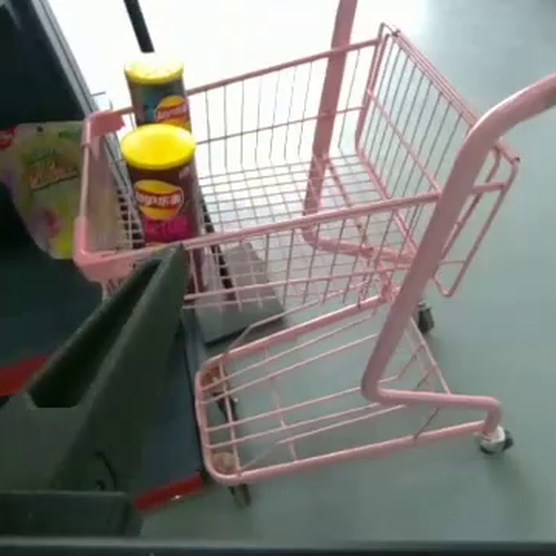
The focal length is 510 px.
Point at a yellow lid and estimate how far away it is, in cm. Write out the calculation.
Pixel: (159, 144)
Edges: (121, 146), (195, 146)
Apparent size = 195 - 121 = 74 px
True size ≈ 6.7 cm
Distance = focal length × true size / apparent size = 510 × 6.7 / 74 = 46.2 cm
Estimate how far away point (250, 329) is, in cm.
130.3
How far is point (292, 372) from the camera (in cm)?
123.5
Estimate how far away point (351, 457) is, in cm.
97.7
